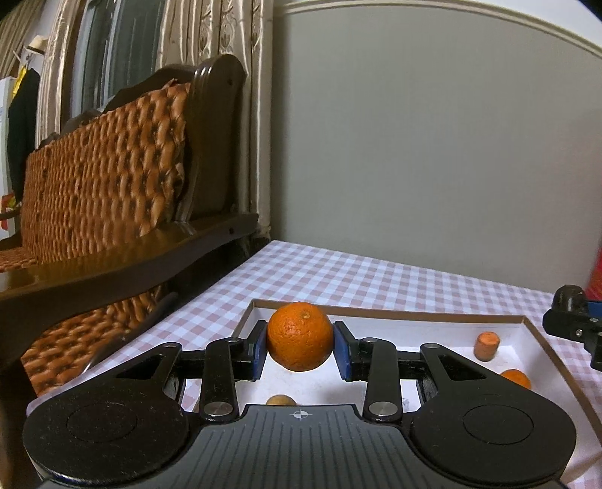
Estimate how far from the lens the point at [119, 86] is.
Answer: It's 90.9 cm away.
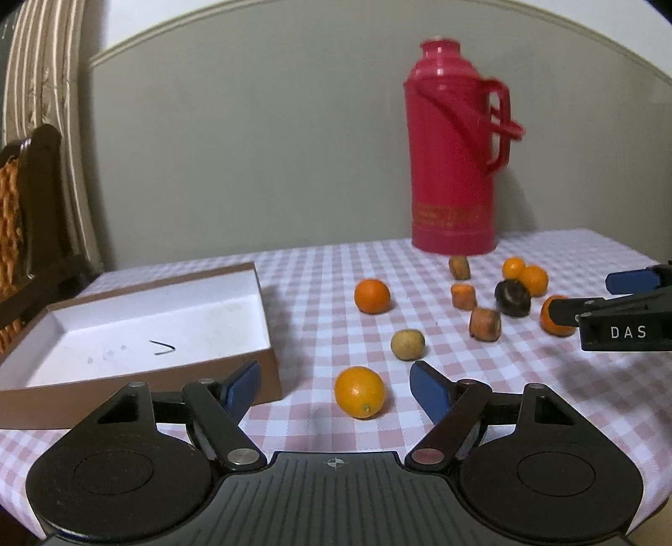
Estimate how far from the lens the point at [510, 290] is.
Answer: It's 29.1 cm away.
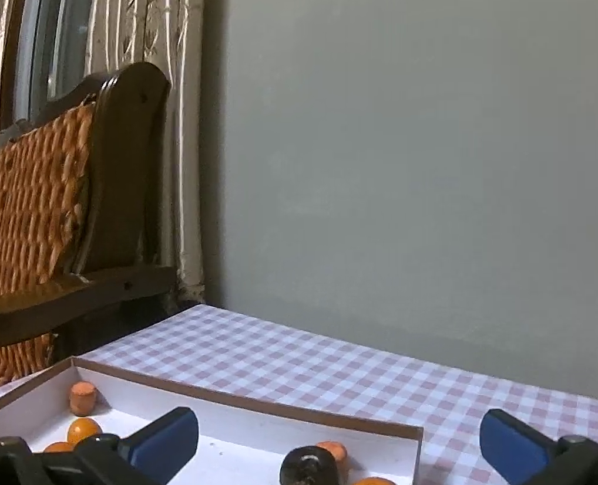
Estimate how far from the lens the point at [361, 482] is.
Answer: It's 23.2 cm away.
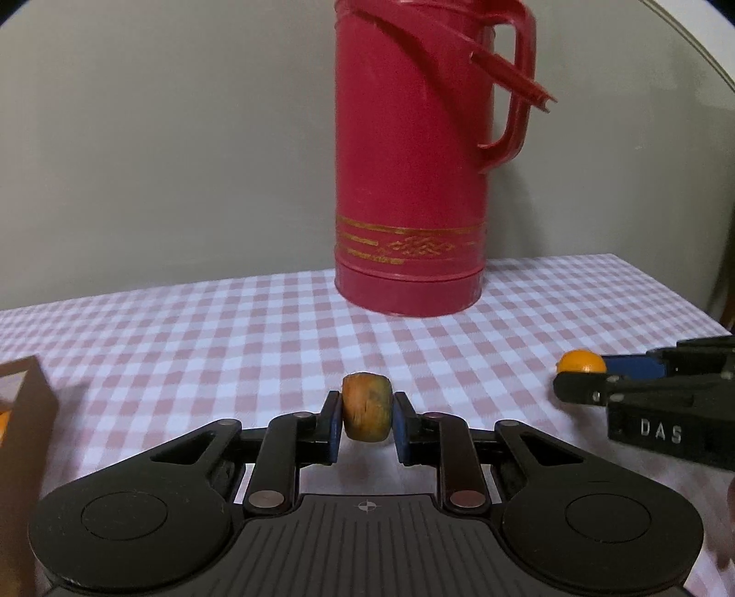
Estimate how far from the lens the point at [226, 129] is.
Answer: It's 32.6 cm away.
